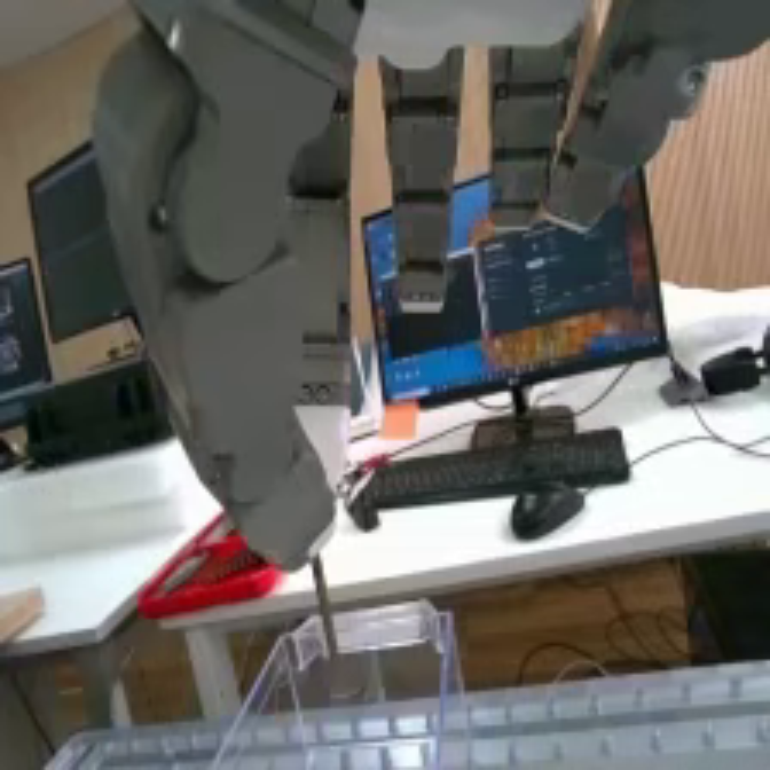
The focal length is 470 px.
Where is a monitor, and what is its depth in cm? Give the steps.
Position in the image: (548, 300)
Edges: (374, 303), (653, 263)
Size in pixels = sqrt((653 - 374)^2 + (303 - 263)^2) = 282 px
True size: about 53.1 cm
Depth = focal length * true size / size in pixels = 470 * 53.1 / 282 = 88.5 cm
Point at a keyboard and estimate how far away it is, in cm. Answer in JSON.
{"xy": [596, 458], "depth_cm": 71.2}
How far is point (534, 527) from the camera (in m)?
0.582
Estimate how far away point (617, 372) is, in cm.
111.6
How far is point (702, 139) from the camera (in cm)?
209.9
